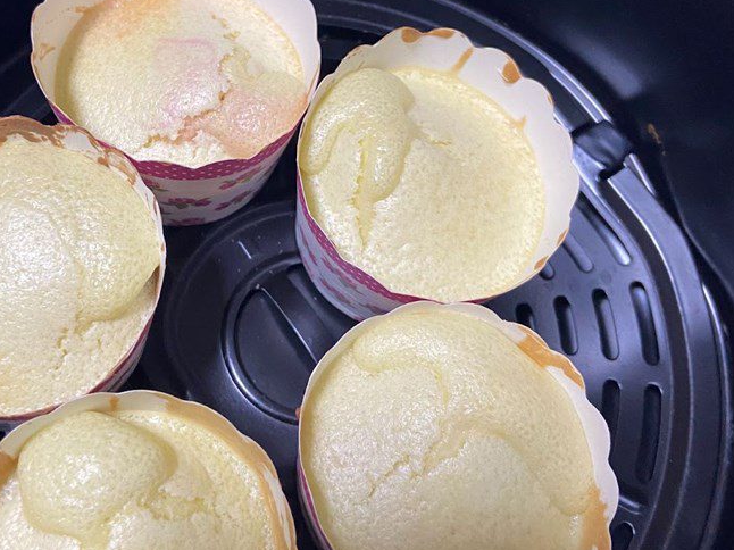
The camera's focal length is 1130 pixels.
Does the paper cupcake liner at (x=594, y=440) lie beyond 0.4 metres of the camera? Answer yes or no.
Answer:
no
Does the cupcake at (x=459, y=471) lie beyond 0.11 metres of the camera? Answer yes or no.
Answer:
yes
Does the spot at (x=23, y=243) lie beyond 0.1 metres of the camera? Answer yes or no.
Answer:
yes
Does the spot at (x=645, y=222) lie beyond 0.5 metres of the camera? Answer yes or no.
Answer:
no
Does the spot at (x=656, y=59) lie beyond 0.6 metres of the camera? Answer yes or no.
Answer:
no
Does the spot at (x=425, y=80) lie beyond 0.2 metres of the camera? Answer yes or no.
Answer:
yes
